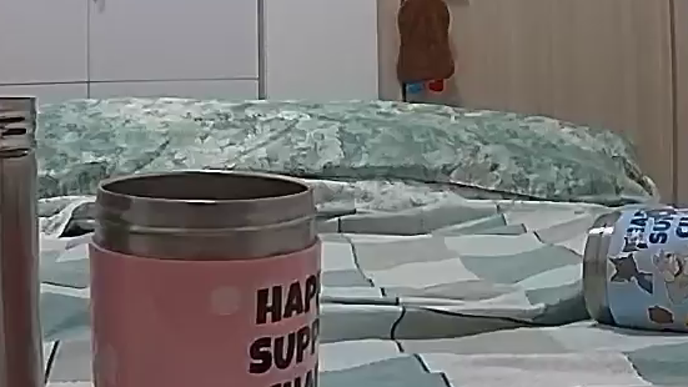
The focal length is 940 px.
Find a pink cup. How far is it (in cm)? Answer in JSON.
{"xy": [204, 264], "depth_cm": 29.7}
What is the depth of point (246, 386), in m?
0.301
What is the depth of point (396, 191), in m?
1.147
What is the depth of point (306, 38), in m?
2.356
